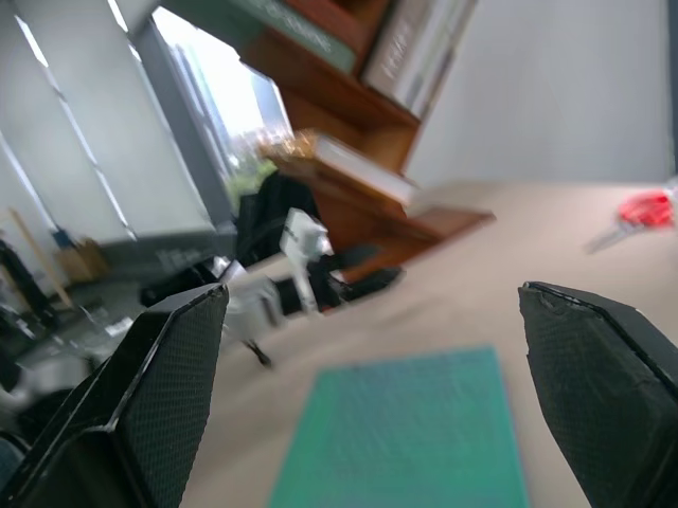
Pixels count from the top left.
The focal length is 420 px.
Operator: Determine whether the point at (569, 355) or the point at (423, 259) is closer to the camera.
Robot: Pretty sure it's the point at (569, 355).
Operator: Now determine: the point at (244, 34) or the point at (587, 384), which is farther from the camera?
Robot: The point at (244, 34) is further.
Operator: camera to the point at (146, 369) distance pls
Answer in centimeters.
Robot: 6.3 centimeters or so.
Operator: Camera distance of the point at (140, 415) in centimeters?
Robot: It's about 6.0 centimeters away.
Operator: Any idea how far the point at (140, 415) is from the point at (587, 384) in centimeters?
Robot: Approximately 7.4 centimeters.
Operator: How far away from the viewer does the point at (589, 467) sit in centimeters?
Robot: The camera is 7.3 centimeters from the point at (589, 467).
